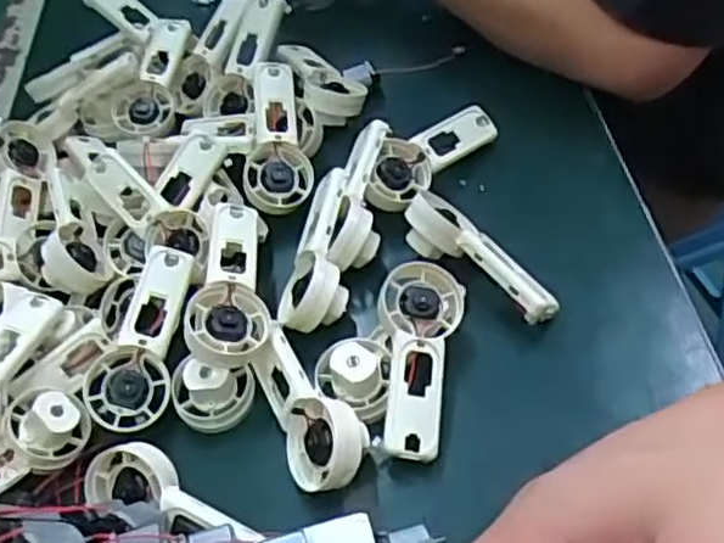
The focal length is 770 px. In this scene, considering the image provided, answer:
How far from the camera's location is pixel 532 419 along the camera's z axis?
35.4 cm

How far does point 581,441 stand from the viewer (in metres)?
0.346

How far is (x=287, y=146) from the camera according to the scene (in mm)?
444

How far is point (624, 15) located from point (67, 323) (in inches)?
13.63

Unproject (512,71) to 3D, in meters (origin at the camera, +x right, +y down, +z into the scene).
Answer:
(0.098, -0.130, 0.503)

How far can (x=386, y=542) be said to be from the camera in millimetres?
307

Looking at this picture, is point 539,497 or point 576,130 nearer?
point 539,497

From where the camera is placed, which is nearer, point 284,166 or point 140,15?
point 284,166

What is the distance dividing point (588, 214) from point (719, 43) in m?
0.137

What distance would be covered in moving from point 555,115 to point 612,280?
0.421 ft

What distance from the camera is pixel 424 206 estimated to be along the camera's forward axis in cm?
39.8

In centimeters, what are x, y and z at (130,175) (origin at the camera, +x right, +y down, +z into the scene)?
(-12.6, -5.2, 41.3)

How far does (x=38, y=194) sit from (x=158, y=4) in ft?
1.214

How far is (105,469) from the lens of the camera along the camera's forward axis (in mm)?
336

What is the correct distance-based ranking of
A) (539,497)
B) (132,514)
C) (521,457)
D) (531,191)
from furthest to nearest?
(531,191), (521,457), (132,514), (539,497)

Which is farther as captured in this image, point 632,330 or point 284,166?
point 284,166

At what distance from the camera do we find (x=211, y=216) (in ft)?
1.336

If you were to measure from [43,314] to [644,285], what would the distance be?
0.985 ft

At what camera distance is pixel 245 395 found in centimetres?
36.6

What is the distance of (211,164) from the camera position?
1.418 feet

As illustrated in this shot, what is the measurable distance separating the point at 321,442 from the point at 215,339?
7.1 cm

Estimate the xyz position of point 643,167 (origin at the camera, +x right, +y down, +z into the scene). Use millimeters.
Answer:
(230, -85, 639)

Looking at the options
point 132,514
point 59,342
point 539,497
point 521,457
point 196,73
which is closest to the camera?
point 539,497
